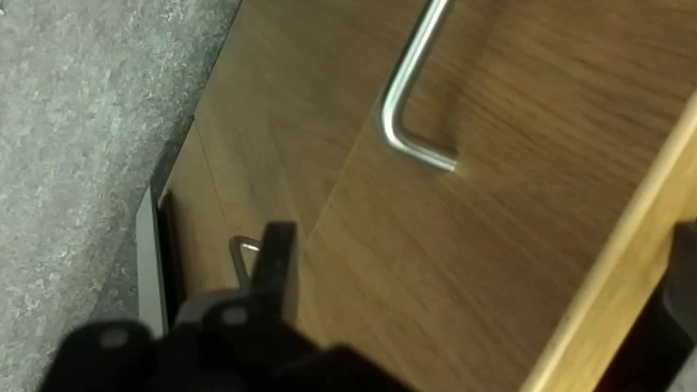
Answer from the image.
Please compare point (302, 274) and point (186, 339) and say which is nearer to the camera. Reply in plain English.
Between point (302, 274) and point (186, 339), the one that comes first in depth is point (186, 339).
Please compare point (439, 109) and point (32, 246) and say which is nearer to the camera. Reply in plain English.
Between point (439, 109) and point (32, 246), the one that comes first in depth is point (439, 109).
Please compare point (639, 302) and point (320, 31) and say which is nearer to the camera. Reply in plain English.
Between point (639, 302) and point (320, 31), the one that comes first in depth is point (639, 302).
